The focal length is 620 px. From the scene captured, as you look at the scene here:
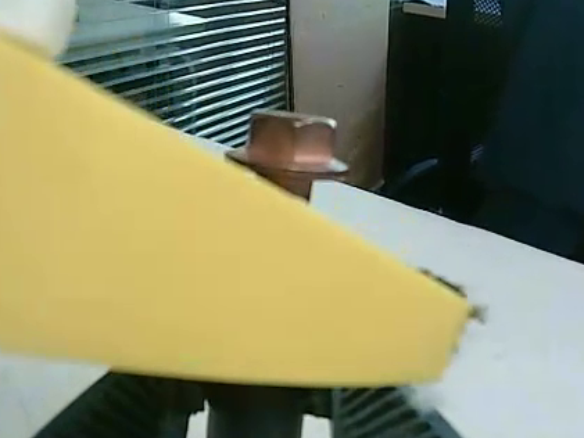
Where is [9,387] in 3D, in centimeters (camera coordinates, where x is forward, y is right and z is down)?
(32.3, -14.8, 8.8)

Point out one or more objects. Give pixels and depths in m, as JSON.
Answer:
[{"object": "sleeved bolt", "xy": [287, 147], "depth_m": 0.107}]

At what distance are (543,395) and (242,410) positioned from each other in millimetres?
290

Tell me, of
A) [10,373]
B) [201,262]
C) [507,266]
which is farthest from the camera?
[507,266]

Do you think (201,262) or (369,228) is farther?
(369,228)

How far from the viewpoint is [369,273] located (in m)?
0.09

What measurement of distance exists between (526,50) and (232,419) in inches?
22.92

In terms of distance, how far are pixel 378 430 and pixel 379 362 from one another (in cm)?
1.0

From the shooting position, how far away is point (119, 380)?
104 millimetres

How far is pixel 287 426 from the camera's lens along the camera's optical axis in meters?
0.12

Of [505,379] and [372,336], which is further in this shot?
[505,379]

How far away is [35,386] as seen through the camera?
32.6 cm

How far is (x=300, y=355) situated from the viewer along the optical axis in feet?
0.27

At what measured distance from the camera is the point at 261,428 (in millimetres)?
113

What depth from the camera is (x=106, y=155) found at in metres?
0.06

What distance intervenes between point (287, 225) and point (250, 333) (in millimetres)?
14

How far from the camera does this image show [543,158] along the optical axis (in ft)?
2.03

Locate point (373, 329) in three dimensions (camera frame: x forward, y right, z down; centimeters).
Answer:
(9.1, 1.2, 1.6)
